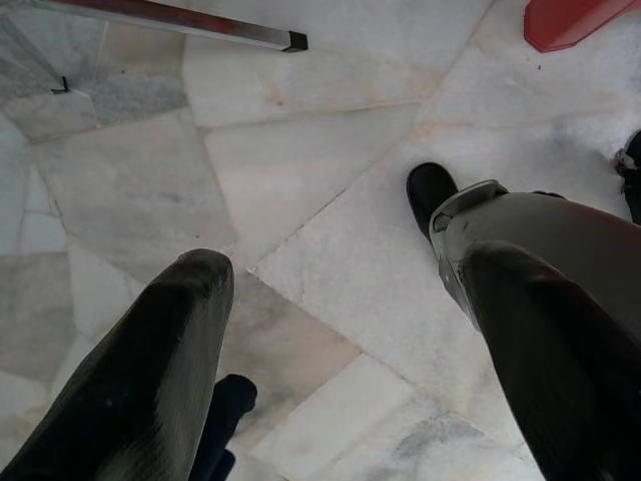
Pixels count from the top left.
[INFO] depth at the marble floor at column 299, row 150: 622 mm.
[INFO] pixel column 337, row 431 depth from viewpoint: 714 mm.
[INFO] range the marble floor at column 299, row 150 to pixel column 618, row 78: 448 mm.
